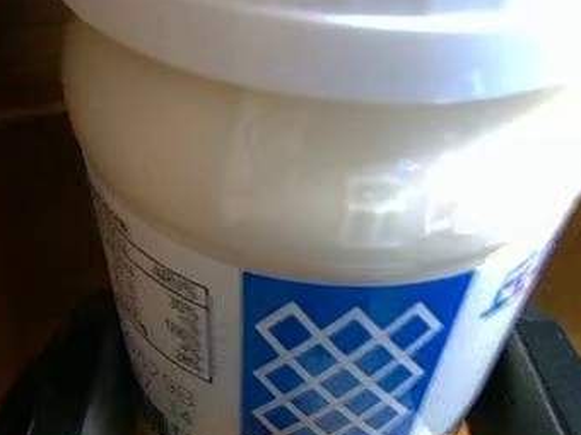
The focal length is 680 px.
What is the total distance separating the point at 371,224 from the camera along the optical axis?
0.189 ft

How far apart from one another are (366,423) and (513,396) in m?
0.020

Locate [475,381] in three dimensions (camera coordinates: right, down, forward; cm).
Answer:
(2.2, 2.0, 8.1)

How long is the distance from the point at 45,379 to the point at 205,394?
0.065 ft

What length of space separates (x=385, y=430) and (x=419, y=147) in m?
0.037

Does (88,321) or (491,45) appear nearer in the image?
(491,45)

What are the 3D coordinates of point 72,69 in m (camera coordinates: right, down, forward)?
(-0.021, -0.014, 0.065)

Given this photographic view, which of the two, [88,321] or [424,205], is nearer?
[424,205]

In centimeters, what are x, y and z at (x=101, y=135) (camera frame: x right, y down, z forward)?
(-1.7, -0.8, 6.2)

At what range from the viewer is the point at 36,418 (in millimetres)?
71

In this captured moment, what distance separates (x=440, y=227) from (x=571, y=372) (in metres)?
0.034

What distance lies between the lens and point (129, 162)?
60mm

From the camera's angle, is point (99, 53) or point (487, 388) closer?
point (99, 53)

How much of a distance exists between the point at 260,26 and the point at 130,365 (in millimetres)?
57

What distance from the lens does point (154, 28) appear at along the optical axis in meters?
0.054

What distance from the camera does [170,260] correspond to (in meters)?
0.064

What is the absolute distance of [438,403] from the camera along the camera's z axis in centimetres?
7.7

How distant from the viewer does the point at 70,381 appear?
0.252 ft

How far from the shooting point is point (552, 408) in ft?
0.247

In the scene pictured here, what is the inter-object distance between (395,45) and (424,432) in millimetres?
50

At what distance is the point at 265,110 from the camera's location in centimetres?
5.5
